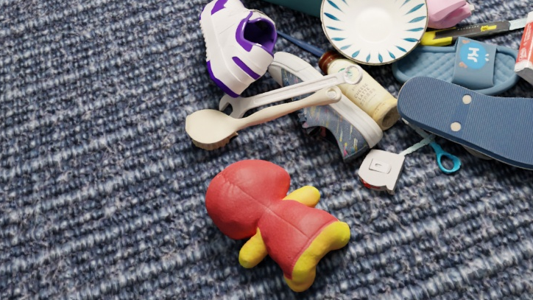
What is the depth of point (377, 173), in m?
1.010
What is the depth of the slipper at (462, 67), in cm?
109.5
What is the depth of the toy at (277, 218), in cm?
95.9
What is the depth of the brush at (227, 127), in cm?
103.5
